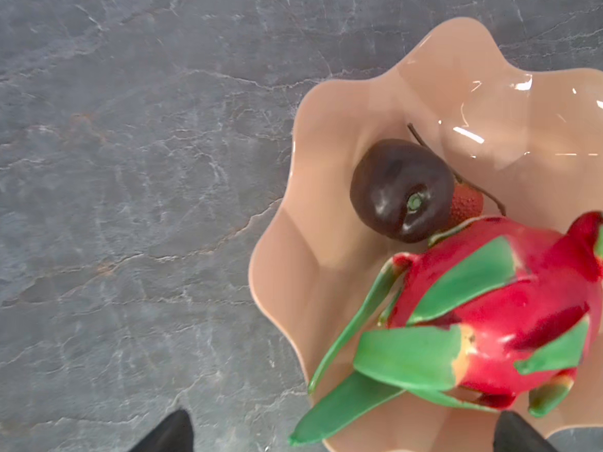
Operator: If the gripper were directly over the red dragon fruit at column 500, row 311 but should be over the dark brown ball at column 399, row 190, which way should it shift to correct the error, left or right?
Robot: left
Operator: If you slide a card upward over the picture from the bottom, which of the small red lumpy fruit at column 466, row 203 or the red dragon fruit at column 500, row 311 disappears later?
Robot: the small red lumpy fruit
